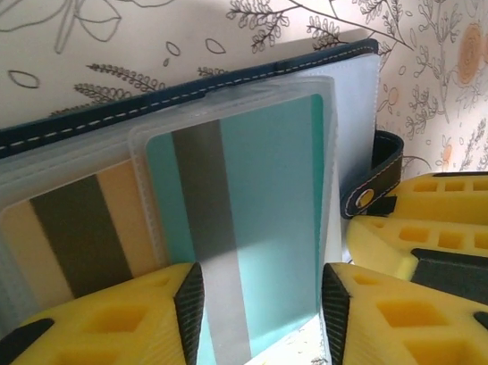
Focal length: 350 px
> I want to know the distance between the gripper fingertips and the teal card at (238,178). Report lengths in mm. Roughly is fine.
28
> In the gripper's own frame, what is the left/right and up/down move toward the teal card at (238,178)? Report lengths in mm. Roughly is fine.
left: 7; up: 23
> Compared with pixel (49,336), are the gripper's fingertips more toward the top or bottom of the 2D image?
top
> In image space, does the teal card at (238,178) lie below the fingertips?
no
